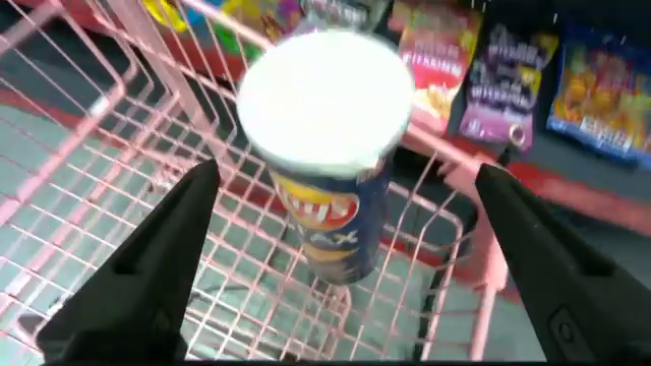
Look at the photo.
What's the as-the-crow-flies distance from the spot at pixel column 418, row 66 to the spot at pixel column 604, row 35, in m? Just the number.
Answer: 0.349
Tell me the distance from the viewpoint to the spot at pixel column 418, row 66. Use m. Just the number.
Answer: 0.484
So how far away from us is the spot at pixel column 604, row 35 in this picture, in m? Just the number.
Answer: 0.552
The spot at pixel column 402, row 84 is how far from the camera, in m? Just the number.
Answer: 0.122
